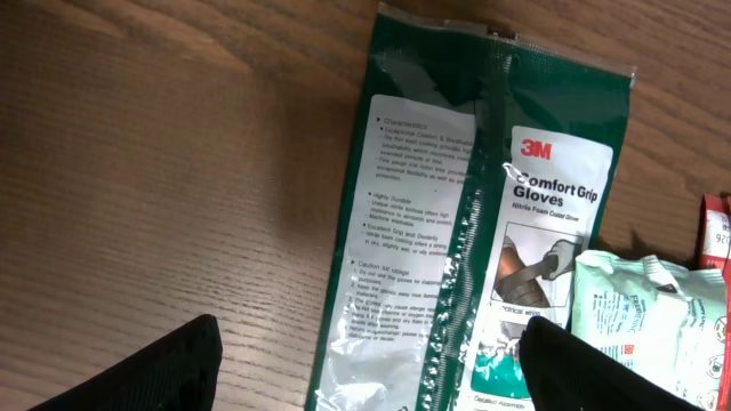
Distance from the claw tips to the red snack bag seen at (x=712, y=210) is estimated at 22.3 centimeters.
